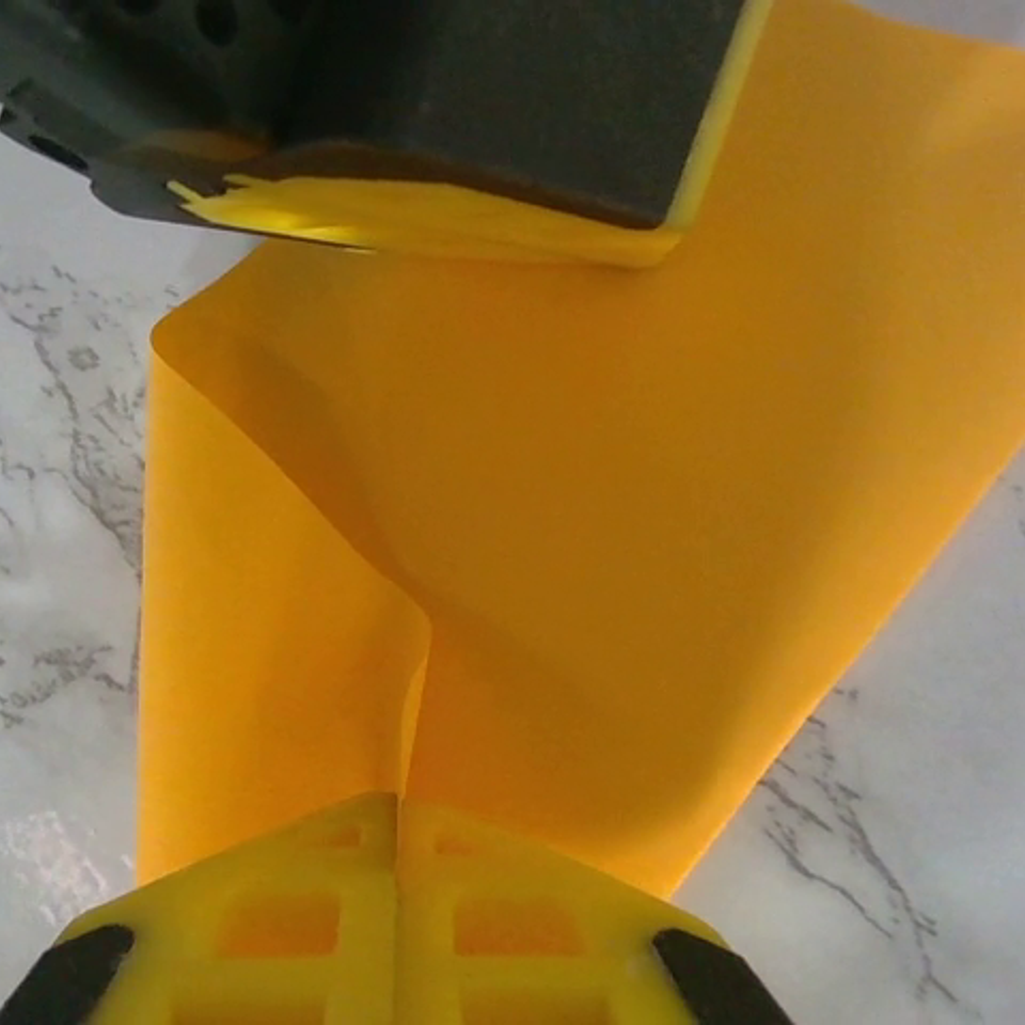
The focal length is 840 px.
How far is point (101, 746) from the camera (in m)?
0.11
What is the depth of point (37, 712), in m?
0.12
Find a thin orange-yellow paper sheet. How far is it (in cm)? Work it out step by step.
Location: (543, 534)
Edge pixels: (150, 428), (1011, 454)
Size in pixels = sqrt((1011 - 150)**2 + (454 - 428)**2) = 861 px
Actual size ~ 10.7 cm
Depth = focal length * actual size / size in pixels = 840 * 10.7 / 861 = 10.4 cm
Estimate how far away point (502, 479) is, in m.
0.10
